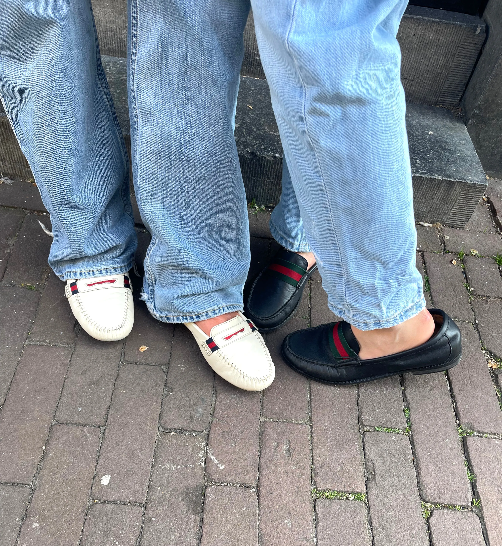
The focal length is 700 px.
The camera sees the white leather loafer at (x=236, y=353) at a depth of 103.0 cm.
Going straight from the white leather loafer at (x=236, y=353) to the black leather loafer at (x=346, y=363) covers 16.1 cm.
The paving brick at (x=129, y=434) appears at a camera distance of 97.8 cm.
